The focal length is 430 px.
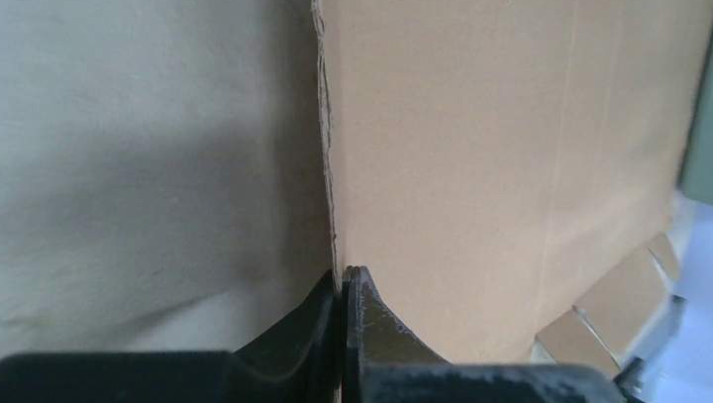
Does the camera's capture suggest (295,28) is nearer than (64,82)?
No

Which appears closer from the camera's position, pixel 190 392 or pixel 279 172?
pixel 190 392

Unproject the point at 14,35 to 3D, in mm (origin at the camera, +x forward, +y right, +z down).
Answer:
(100, -79, -38)

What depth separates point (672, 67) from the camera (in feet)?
1.258

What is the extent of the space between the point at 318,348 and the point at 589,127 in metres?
0.296

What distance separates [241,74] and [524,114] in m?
0.172

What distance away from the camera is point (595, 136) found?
31.3 centimetres

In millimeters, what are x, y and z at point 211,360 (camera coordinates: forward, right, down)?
(36, -12, 13)

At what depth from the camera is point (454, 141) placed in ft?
0.682

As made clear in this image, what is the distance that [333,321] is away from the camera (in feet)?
0.353

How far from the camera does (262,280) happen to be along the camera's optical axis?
159 mm

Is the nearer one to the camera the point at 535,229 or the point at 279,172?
the point at 279,172

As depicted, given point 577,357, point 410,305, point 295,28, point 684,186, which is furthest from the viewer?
point 684,186

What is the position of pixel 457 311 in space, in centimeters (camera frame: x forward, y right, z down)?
(24.9, 6.0, 6.5)

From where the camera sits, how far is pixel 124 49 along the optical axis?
11.4 cm

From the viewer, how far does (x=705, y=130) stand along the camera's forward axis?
18.09 inches

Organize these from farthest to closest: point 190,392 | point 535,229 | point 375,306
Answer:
point 535,229 > point 375,306 > point 190,392

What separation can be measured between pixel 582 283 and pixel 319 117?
32.4cm

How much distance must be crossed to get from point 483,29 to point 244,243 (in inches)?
5.85

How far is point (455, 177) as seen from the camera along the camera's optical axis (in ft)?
0.709

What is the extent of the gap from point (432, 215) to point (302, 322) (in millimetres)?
128

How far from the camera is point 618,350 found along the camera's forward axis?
1.123ft

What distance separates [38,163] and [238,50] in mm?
62
